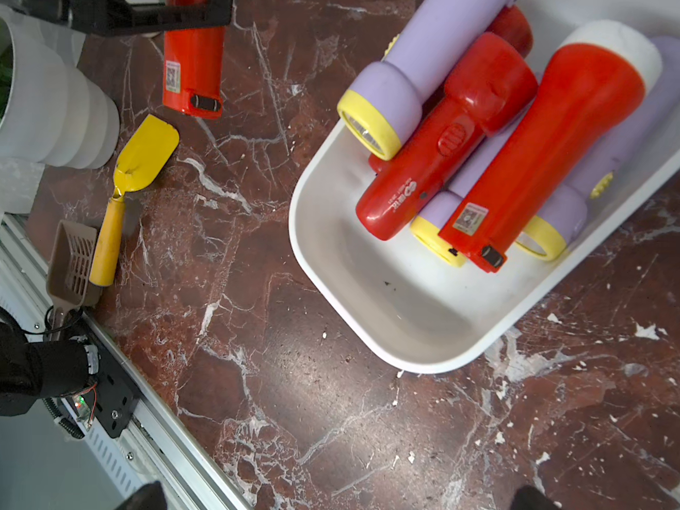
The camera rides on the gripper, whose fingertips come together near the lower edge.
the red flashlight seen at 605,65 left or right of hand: Right.
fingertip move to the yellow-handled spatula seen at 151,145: 21.0 cm left, 5.8 cm up and 36.2 cm forward.
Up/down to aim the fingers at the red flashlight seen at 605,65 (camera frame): Up.
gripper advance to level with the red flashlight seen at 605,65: 12.9 cm.
